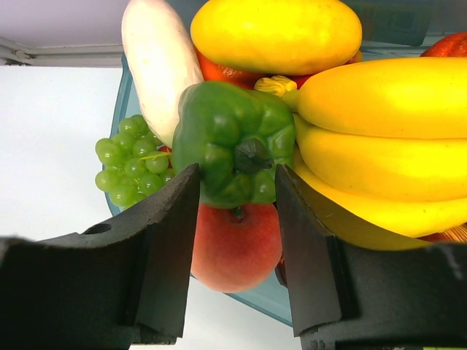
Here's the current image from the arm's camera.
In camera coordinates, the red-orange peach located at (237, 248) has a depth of 0.179 m.
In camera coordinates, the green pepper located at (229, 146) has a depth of 0.156 m.
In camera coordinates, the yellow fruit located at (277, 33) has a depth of 0.191 m.
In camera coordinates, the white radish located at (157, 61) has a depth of 0.231 m.
